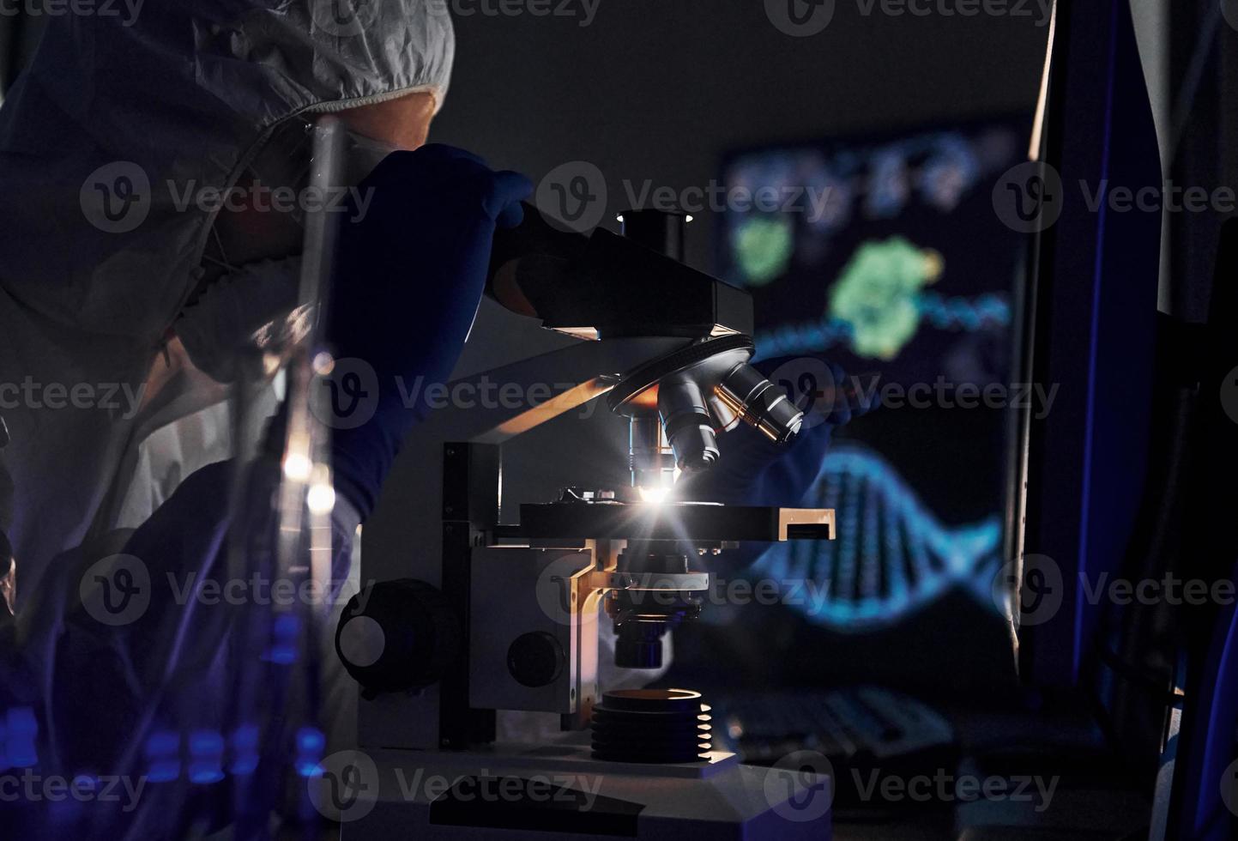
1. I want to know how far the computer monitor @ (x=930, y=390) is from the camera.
Maybe 980 millimeters.
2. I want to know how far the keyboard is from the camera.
Maybe 897 millimeters.
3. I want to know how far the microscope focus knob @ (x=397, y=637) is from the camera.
Maybe 634 millimeters.
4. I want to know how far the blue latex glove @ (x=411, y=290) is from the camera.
Maybe 708 millimeters.
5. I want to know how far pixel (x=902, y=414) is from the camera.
Maybe 987 millimeters.
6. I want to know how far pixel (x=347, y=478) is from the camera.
Maybe 677 millimeters.
